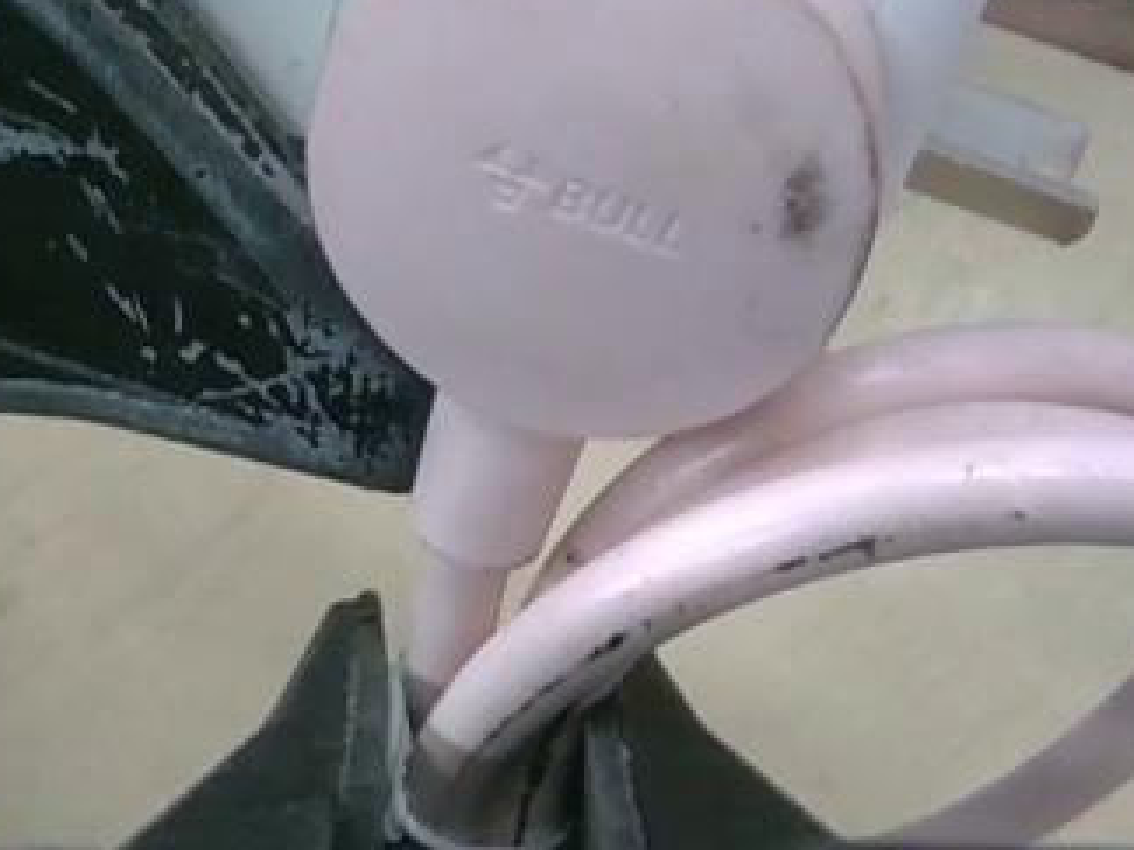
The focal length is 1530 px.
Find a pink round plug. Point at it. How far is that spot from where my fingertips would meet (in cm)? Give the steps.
Where the fingertips would meet: at (491, 637), depth ≈ 14.8 cm
Pink round plug: at (600, 85), depth ≈ 9.1 cm
Forward = object depth - fingertip depth = 9.1 - 14.8 = -5.7 cm
Right of the fingertips ≈ 0.7 cm
Down from the fingertips ≈ -4.3 cm
Distance = sqrt(forward^2 + right^2 + down^2) = sqrt((-5.7)^2 + 0.7^2 + (-4.3)^2) = 7.2 cm
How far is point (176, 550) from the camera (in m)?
0.343
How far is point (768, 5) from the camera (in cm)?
8.8
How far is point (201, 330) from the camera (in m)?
0.117
